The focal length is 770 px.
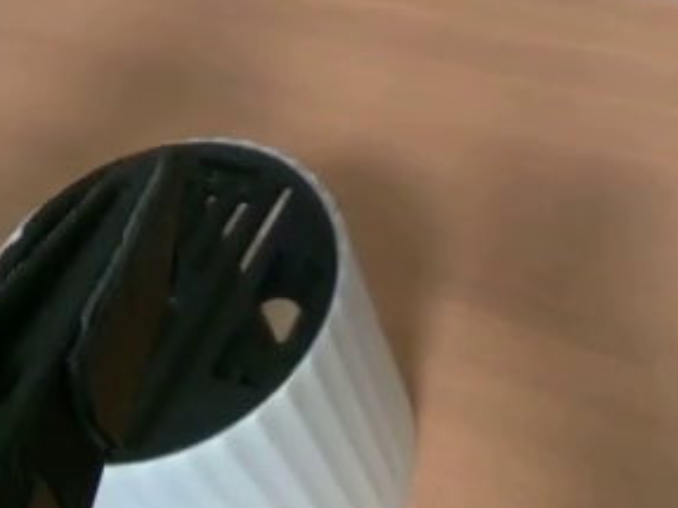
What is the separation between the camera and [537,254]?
21.70 inches

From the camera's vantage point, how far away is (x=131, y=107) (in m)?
0.736

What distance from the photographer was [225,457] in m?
0.294

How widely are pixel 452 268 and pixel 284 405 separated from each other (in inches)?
11.26

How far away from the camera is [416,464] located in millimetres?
472

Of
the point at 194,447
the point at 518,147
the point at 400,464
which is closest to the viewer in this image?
the point at 194,447

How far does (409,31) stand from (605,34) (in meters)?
0.184

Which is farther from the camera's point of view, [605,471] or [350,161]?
[350,161]

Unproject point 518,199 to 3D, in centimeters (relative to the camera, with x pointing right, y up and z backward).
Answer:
(13.9, 4.2, -58.3)

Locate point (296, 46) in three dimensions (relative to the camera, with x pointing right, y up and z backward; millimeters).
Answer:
(-40, 203, -745)

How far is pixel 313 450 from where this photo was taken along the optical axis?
1.054 feet

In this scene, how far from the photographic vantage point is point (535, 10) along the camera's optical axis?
70.3cm

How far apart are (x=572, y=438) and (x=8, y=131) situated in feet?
1.898

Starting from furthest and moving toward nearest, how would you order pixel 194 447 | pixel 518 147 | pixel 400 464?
pixel 518 147, pixel 400 464, pixel 194 447

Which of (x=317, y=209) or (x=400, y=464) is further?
(x=400, y=464)

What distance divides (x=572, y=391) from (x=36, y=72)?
24.27 inches

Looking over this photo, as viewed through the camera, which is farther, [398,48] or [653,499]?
[398,48]

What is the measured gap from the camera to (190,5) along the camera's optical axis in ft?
2.676

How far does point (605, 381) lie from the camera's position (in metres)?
0.483

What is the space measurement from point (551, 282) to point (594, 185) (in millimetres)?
99

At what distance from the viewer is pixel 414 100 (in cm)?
67.2

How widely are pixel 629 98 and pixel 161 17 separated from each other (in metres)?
0.486

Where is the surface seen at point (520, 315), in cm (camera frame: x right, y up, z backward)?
(12.5, -4.2, -52.3)
